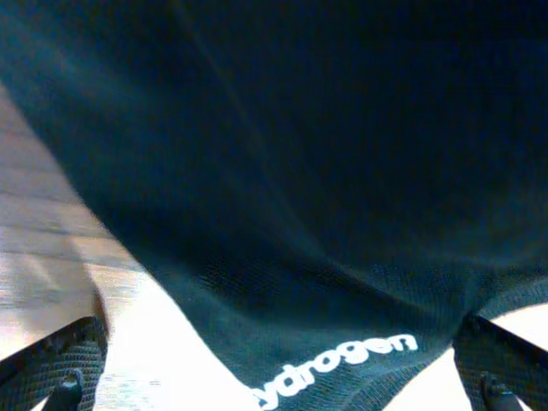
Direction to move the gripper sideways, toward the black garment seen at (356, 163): right.
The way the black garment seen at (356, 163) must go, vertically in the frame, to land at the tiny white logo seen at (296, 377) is down.
